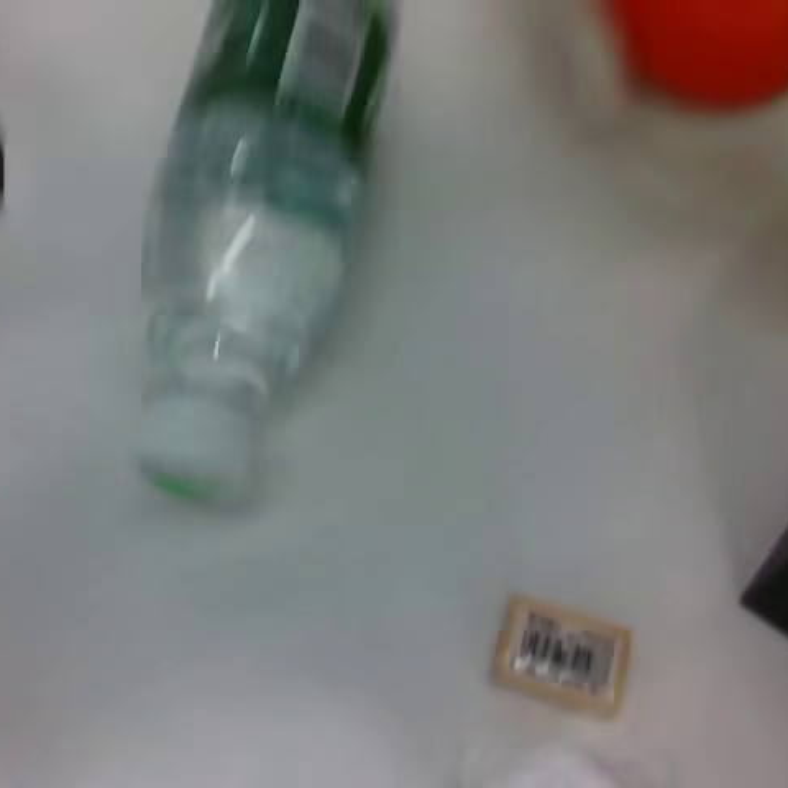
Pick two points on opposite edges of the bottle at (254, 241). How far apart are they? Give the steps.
True size ≈ 5.9 cm
Opposite edges: (148, 217), (348, 263)
Size in pixels = sqrt((348 - 148)^2 + (263 - 217)^2) = 205 px
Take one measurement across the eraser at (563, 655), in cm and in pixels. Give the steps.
True size ≈ 2.4 cm
Opposite edges: (549, 701), (578, 612)
Size in pixels = sqrt((578 - 549)^2 + (701 - 612)^2) = 94 px
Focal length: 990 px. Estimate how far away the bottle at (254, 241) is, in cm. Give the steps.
Distance = focal length * true size / size in pixels = 990 * 5.9 / 205 = 28.5 cm
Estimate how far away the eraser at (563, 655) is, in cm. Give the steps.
Distance = focal length * true size / size in pixels = 990 * 2.4 / 94 = 25.3 cm
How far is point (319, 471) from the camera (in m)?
0.292
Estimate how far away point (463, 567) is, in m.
0.277
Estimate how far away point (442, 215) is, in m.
0.327
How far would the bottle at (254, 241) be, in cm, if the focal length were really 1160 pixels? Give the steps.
Distance = focal length * true size / size in pixels = 1160 * 5.9 / 205 = 33.4 cm
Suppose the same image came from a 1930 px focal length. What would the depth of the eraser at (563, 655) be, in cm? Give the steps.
Distance = focal length * true size / size in pixels = 1930 * 2.4 / 94 = 49.3 cm
